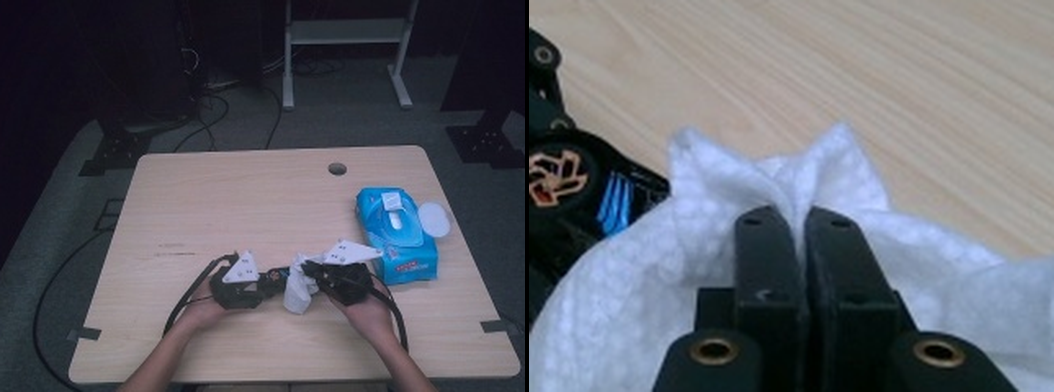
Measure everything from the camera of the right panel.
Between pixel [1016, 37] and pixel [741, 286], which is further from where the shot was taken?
Pixel [1016, 37]

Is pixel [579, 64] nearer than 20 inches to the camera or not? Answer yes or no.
Yes

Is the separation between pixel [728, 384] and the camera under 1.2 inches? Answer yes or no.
No

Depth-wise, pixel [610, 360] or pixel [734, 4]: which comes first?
Pixel [610, 360]

